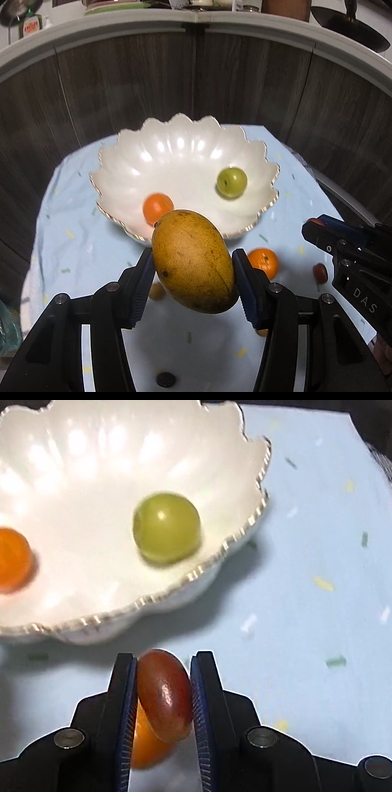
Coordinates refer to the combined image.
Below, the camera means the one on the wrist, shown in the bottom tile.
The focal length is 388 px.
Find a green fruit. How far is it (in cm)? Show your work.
Location: (165, 527)
Edge pixels: (155, 493), (178, 563)
Size in the image = √((178 − 155)² + (563 − 493)²) = 74 px
True size ≈ 5.0 cm
Depth = focal length × true size ÷ size in the image = 388 × 5.0 ÷ 74 = 26.2 cm
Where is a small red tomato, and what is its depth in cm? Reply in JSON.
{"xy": [165, 694], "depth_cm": 10.8}
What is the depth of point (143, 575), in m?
0.27
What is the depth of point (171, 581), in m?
0.26
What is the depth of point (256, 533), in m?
0.29
